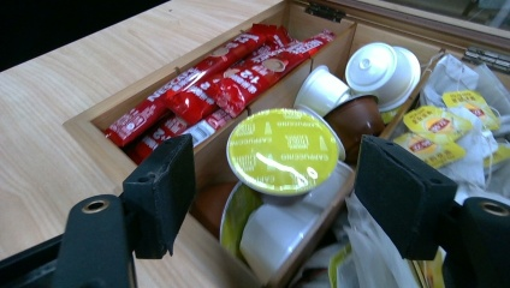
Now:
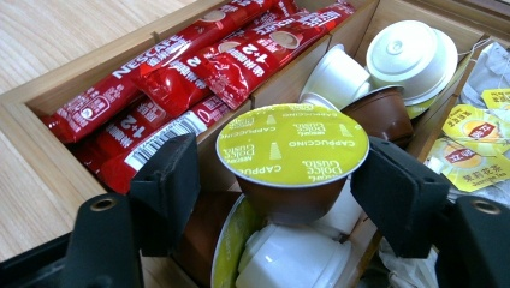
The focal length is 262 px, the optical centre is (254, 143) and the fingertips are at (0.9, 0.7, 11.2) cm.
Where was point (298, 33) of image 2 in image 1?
[285, 59]
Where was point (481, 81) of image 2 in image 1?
[445, 86]
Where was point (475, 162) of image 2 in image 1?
[432, 150]
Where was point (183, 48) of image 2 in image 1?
[198, 77]
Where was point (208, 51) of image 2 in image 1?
[216, 77]
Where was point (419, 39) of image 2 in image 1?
[382, 56]
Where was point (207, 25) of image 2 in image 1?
[215, 59]
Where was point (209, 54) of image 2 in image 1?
[217, 79]
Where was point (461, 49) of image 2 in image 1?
[425, 62]
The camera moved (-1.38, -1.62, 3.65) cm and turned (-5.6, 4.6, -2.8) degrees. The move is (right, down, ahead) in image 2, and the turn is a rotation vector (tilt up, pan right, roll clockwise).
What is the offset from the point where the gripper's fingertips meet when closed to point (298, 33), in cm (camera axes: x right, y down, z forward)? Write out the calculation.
In image 1: (285, 59)
Lens distortion: small
With the camera's turn undone = (285, 59) rotated by (5.6, -4.6, 2.8) degrees = (269, 32)
Parallax in x = 269 − 298 = -29 px
Pixels from centre = 269 − 254 = 15 px
Depth = (focal length × move right − pixels from centre × move ahead) ÷ parallax = (262 × (-1.38) − 15 × 3.65) ÷ (-29) = (-361.56 − 54.75) ÷ (-29) = -416.31 ÷ (-29) = 14.4 cm
Right of the camera = (x − centre x) × depth ÷ focal length = (298 − 254) × 14.4 ÷ 262 = 2.4 cm
Down from the camera = (y − centre y) × depth ÷ focal length = (33 − 143) × 14.4 ÷ 262 = -6.0 cm
Offset = (right, down, depth) − fingertips = (2.4, -6.0, 14.4) − (0.9, 0.7, 11.2) = (1.5, -6.7, 3.2) cm
Would closing now pinch that exact spot? no
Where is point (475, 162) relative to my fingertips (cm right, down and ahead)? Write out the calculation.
In image 1: (432, 150)
Lens distortion: small
With the camera's turn undone = (432, 150) rotated by (5.6, -4.6, 2.8) degrees = (403, 132)
Parallax in x = 403 − 475 = -72 px
Pixels from centre = 403 − 254 = 149 px
Depth = (focal length × move right − pixels from centre × move ahead) ÷ parallax = (262 × (-1.38) − 149 × 3.65) ÷ (-72) = (-361.56 − 543.85) ÷ (-72) = -905.41 ÷ (-72) = 12.6 cm
Right of the camera = (x − centre x) × depth ÷ focal length = (475 − 254) × 12.6 ÷ 262 = 10.6 cm
Down from the camera = (y − centre y) × depth ÷ focal length = (162 − 143) × 12.6 ÷ 262 = 0.9 cm
Offset = (right, down, depth) − fingertips = (10.6, 0.9, 12.6) − (0.9, 0.7, 11.2) = (9.7, 0.2, 1.4) cm
Would closing now pinch that exact spot? no
